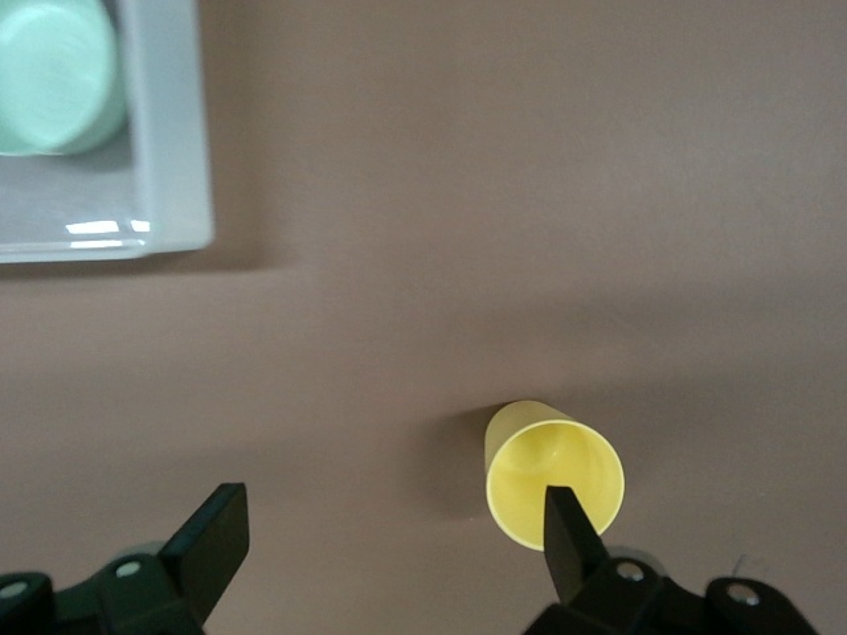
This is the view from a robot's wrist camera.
### To drag the mint-green bowl located at (62, 102) toward the middle of the image, which side of it do you hold, left or right?
right

### Are both of these false from the camera's view: 'the yellow cup located at (539, 449) is left of the gripper' and 'the gripper is right of the yellow cup located at (539, 449)'?
yes

### If the mint-green bowl located at (62, 102) were knocked straight sideways toward the closer of the photo's left and right edges, which edge would it head for, right or left?
left

### As seen from the camera, a string stretched from the yellow cup located at (539, 449) to the gripper would run in which direction, right or left?
left

